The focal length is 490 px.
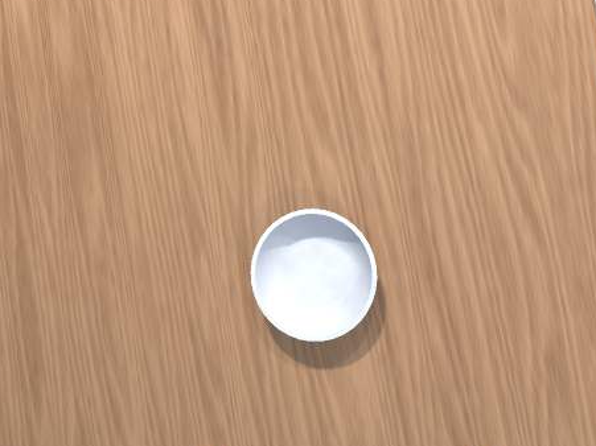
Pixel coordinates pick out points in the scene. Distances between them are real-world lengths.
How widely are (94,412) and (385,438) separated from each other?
8.61 inches

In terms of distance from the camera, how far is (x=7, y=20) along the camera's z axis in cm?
41.0

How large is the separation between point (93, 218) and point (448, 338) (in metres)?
0.270

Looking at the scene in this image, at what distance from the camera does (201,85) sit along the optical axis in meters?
0.352

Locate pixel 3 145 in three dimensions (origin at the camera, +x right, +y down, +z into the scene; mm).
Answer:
(-233, -62, 411)

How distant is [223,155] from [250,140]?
0.072 feet

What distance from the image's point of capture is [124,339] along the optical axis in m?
0.373

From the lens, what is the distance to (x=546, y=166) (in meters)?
0.276

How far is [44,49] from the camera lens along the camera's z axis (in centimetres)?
39.8

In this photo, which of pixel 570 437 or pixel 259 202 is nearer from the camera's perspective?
pixel 570 437

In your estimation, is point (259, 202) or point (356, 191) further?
point (259, 202)

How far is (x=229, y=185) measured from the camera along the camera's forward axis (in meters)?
0.344

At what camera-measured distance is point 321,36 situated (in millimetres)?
322

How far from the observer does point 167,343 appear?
1.184ft

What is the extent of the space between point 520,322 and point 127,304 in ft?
0.887

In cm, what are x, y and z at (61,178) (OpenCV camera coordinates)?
(-18.0, -3.4, 39.2)

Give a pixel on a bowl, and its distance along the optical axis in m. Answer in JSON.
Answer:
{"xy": [313, 275], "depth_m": 0.319}
